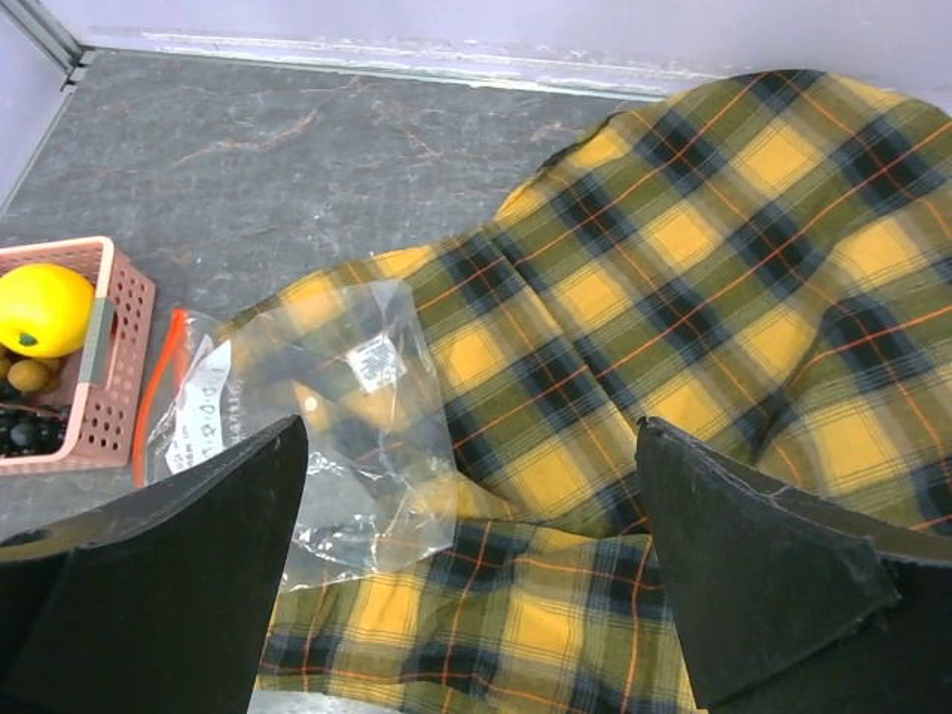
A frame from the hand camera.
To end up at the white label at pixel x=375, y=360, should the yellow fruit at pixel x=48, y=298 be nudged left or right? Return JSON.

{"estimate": "right"}

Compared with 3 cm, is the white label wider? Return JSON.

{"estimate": true}

